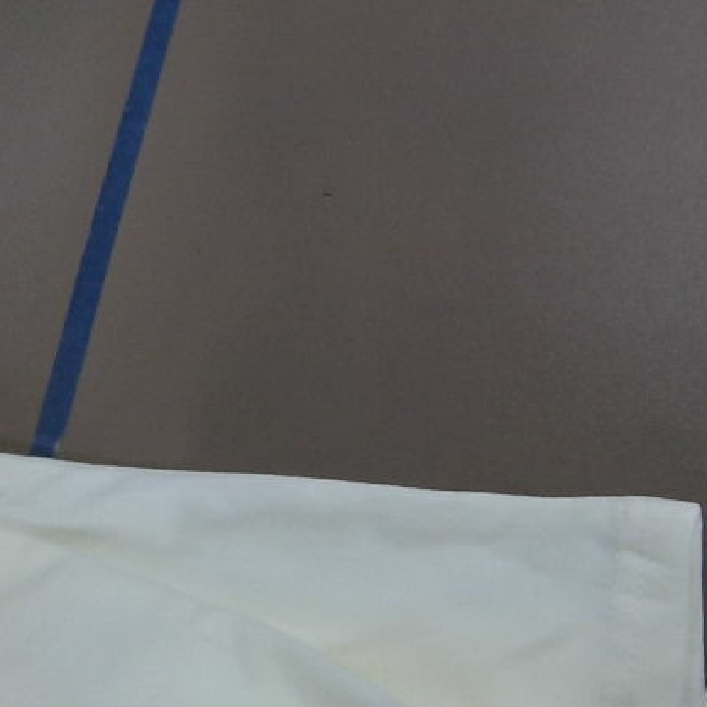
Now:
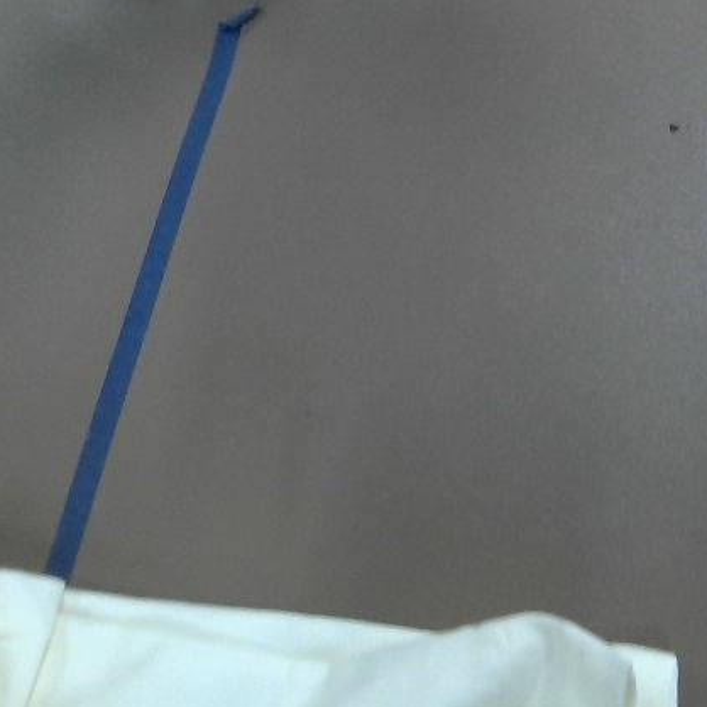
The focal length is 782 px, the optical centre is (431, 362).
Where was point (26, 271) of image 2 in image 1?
[19, 79]
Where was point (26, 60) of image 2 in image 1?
out of view
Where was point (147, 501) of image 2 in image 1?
[160, 299]
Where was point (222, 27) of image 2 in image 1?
out of view
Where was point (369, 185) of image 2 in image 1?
out of view
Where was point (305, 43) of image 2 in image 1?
out of view
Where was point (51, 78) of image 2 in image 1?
out of view
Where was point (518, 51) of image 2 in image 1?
out of view
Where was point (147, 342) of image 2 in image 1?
[152, 138]
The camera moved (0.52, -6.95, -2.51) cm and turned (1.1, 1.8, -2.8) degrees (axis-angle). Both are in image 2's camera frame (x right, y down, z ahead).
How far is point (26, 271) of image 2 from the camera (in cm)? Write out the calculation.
Same point in image 1: (19, 79)
Lens distortion: small
Corrected for the turn = (19, 79) rotated by (-1.1, -1.8, 2.8) degrees = (4, 71)
Parallax in y = 71 - 271 = -200 px
Pixels from centre = 71 - 362 = -291 px
Depth = (focal length * move down - pixels from centre * move ahead) / parallax = (782 * (-6.95) - (-291) * (-2.51)) / (-200) = (-5434.9 - 730.41) / (-200) = -6165.31 / (-200) = 30.8 cm
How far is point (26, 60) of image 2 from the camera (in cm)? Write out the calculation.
Same point in image 1: out of view, so can't triangulate
Estimated depth ≈ 33.6 cm
